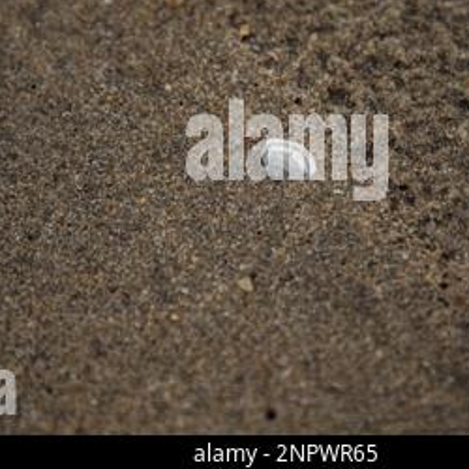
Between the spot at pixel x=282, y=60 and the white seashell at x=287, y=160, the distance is 52 millimetres.
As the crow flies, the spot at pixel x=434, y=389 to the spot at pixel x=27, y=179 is 183 millimetres.
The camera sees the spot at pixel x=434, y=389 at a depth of 436 millimetres.
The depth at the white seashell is 476 millimetres.
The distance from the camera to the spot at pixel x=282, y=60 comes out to 506 millimetres.
